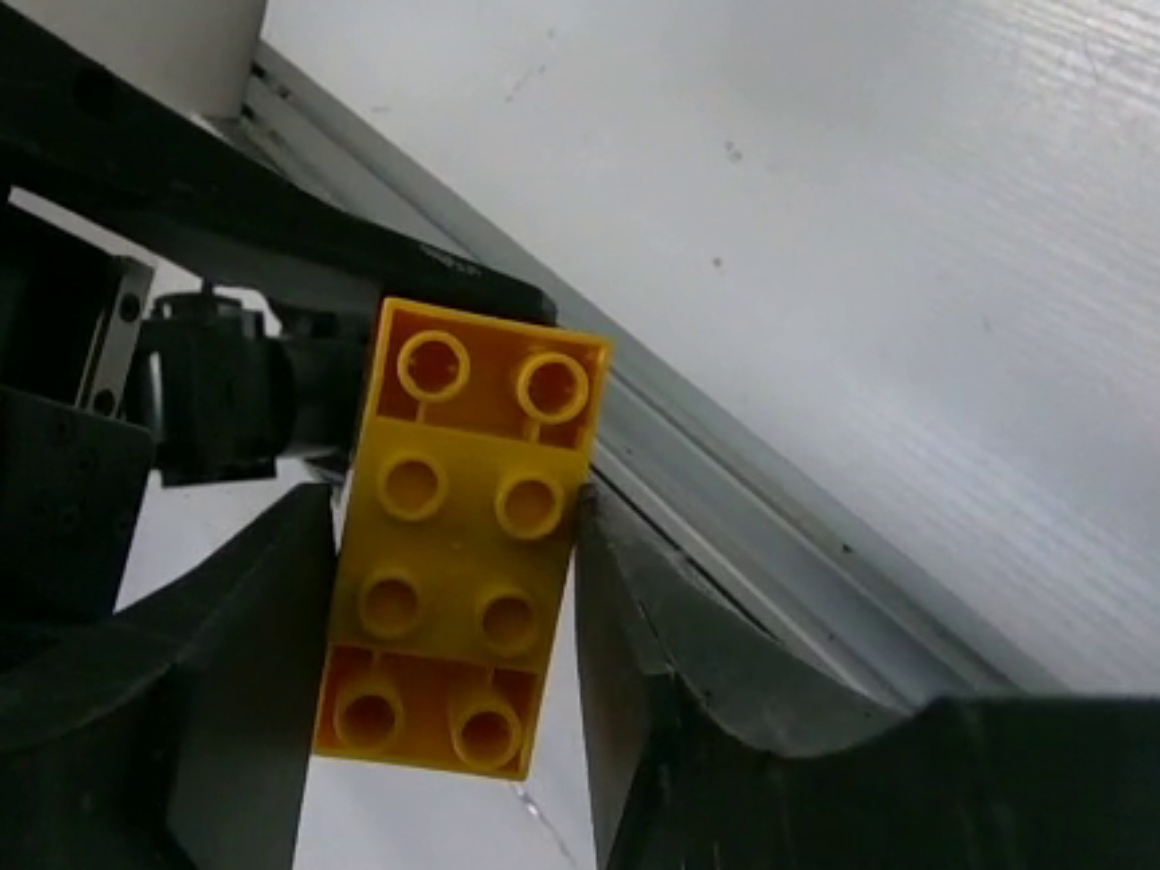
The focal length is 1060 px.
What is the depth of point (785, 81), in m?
0.364
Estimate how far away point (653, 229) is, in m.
0.414
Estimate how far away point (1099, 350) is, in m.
0.286
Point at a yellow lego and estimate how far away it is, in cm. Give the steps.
Pixel: (479, 417)
Edges: (416, 763), (498, 319)
Apparent span = √((498 − 416)² + (763 − 319)²) = 452 px
Actual span ≈ 6.4 cm
Depth = focal length × actual span / apparent span = 1060 × 6.4 / 452 = 15.0 cm
